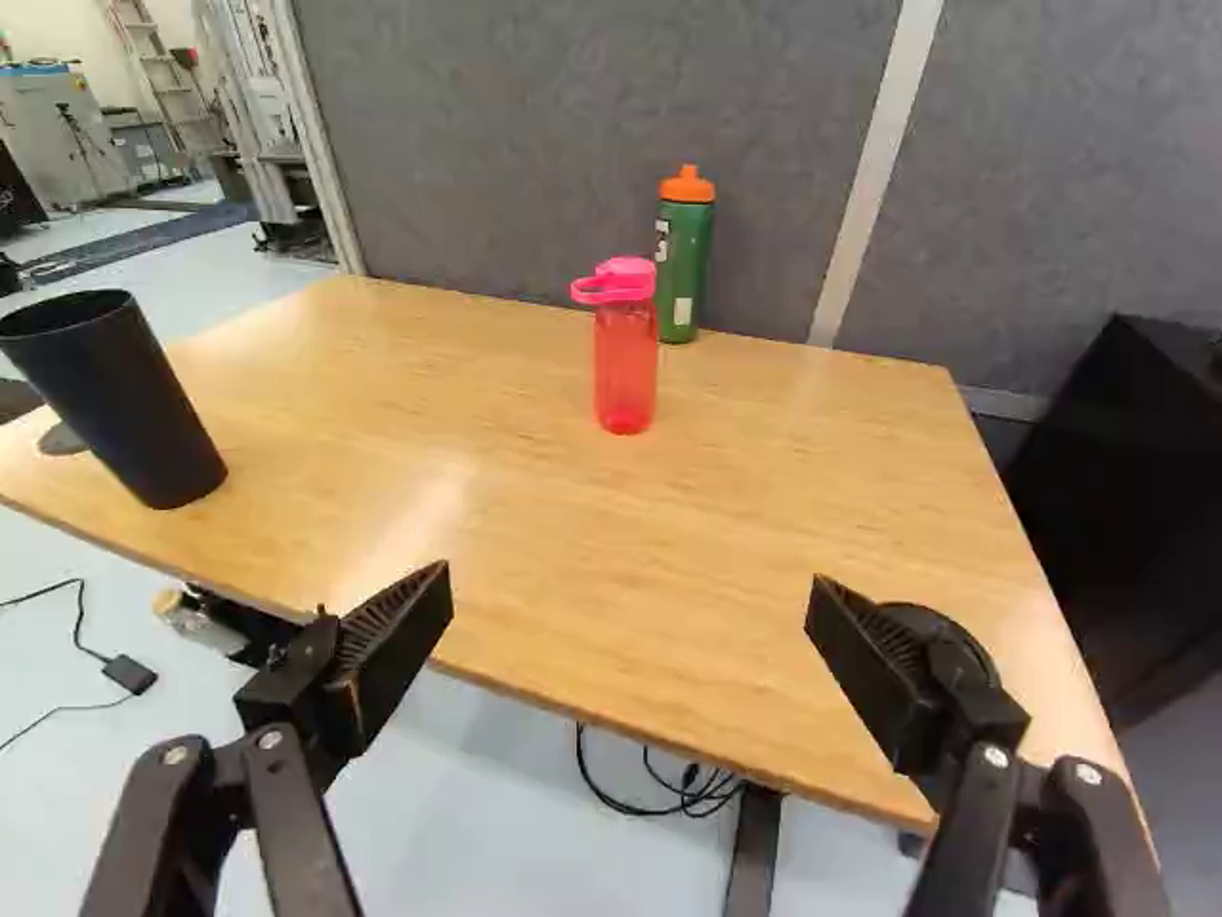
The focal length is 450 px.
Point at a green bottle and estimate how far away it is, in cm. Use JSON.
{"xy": [684, 209], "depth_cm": 57.3}
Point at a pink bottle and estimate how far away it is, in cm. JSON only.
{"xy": [617, 291], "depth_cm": 41.3}
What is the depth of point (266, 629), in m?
0.907
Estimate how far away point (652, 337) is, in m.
0.452
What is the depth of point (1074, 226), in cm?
54.8
